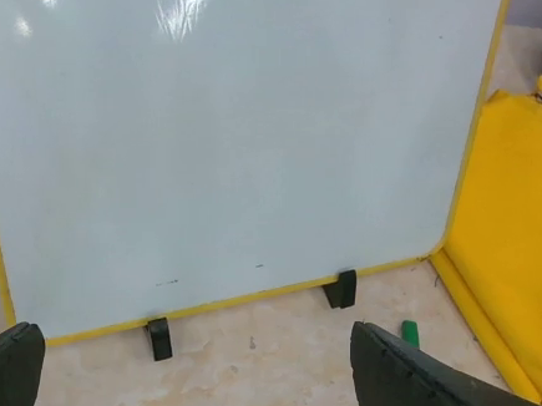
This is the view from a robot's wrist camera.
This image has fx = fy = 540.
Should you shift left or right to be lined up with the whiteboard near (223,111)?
right
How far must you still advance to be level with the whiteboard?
about 19.4 centimeters
